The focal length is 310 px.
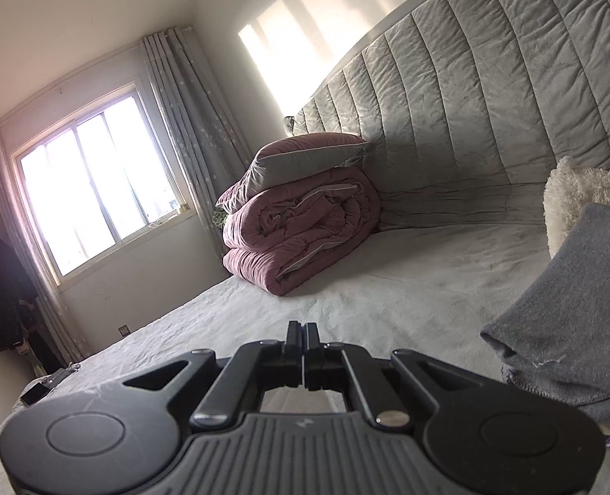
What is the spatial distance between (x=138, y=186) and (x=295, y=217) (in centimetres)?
204.3

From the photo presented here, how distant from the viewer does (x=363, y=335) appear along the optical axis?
52.3cm

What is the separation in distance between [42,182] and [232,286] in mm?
2270

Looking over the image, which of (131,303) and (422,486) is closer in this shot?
(422,486)

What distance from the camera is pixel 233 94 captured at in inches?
89.78

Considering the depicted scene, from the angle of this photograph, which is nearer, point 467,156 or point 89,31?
point 467,156

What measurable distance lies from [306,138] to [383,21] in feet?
1.55

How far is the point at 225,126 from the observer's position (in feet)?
7.91

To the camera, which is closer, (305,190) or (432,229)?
(432,229)

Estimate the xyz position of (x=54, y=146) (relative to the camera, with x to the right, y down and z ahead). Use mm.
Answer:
(-2262, -934, 2034)

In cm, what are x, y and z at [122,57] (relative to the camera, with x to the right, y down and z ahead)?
(-166.5, -175.2, 209.5)

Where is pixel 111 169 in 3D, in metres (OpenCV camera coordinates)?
(-1.687, -0.692, 2.283)

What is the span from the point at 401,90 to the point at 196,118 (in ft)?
6.41

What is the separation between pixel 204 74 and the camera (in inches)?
93.49

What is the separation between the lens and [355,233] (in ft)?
3.40

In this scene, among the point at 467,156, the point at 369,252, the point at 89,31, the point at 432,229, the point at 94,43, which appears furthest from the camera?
the point at 94,43

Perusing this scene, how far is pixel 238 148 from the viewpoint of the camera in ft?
8.11

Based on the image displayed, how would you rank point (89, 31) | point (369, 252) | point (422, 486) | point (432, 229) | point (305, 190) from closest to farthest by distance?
point (422, 486)
point (432, 229)
point (369, 252)
point (305, 190)
point (89, 31)

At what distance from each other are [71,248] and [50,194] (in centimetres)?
53.5

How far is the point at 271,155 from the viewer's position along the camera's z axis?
854mm

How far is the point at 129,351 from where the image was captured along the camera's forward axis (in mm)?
1060

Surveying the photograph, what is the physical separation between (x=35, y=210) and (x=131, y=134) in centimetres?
113.4

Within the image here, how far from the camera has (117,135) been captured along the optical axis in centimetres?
229.1
